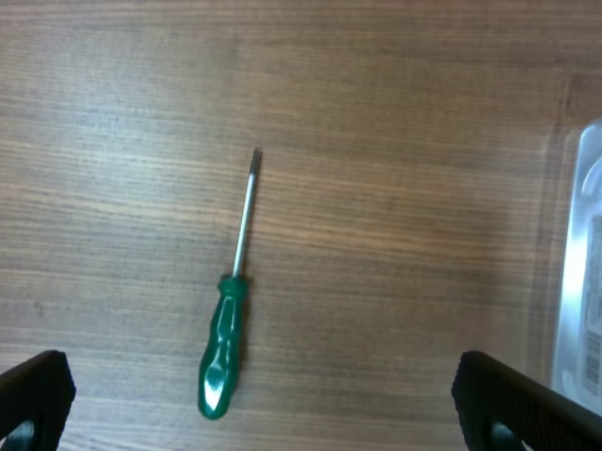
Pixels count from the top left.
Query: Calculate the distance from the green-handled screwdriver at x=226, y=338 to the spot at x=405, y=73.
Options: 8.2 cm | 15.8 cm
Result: 15.8 cm
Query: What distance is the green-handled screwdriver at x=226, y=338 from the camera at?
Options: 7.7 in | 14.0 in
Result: 7.7 in
